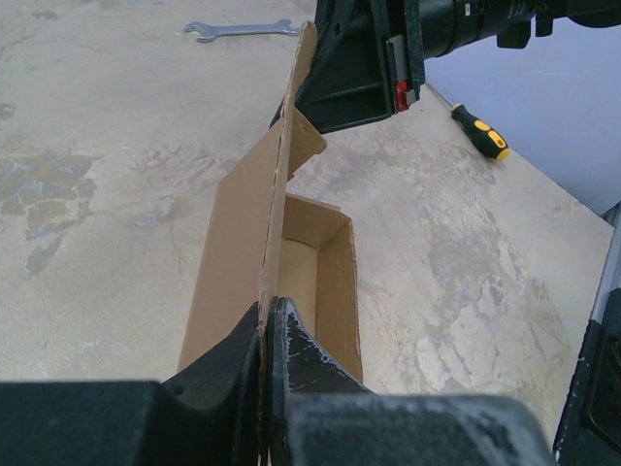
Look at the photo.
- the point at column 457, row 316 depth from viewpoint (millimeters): 385
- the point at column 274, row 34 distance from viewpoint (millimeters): 571
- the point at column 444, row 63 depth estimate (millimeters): 660
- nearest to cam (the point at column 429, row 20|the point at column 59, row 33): point at column 429, row 20
